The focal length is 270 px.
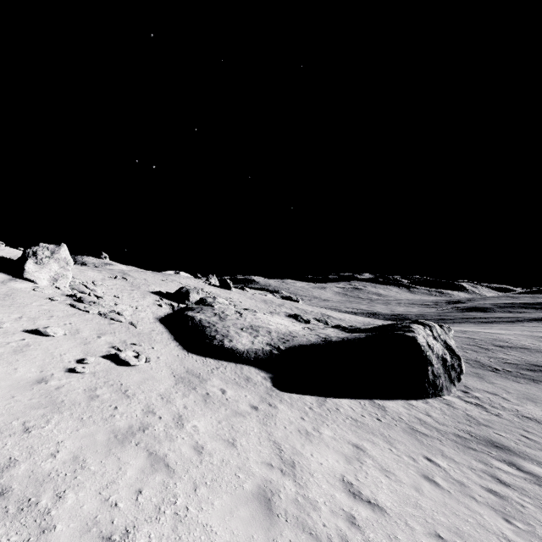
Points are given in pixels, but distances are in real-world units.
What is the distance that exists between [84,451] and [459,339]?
171 feet

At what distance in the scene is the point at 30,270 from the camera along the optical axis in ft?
62.6

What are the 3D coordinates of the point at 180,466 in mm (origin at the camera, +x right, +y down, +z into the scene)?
(-2220, 4806, 6672)

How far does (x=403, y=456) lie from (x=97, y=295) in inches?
870

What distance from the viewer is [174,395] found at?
35.0 ft

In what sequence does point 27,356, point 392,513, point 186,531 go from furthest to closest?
1. point 27,356
2. point 392,513
3. point 186,531

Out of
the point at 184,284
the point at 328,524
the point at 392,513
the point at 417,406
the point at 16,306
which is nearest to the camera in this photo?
the point at 328,524

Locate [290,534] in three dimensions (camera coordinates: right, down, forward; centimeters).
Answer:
(39, 523, 537)

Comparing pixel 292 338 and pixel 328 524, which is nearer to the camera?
pixel 328 524

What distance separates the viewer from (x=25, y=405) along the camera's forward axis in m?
7.64

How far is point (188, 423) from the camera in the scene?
8.87 meters

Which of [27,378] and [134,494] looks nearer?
[134,494]

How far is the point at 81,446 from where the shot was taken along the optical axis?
6.58m

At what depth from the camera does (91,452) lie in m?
6.44

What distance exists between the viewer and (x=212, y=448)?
773 centimetres

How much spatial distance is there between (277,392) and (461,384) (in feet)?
62.1

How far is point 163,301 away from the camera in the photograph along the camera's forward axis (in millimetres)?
29219

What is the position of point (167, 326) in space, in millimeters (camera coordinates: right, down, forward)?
(-8219, 4394, 21469)

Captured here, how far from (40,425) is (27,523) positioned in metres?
3.16

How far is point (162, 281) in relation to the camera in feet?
143

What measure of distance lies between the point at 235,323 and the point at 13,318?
13568 millimetres

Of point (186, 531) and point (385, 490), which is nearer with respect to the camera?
point (186, 531)

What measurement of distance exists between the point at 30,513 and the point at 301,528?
496cm
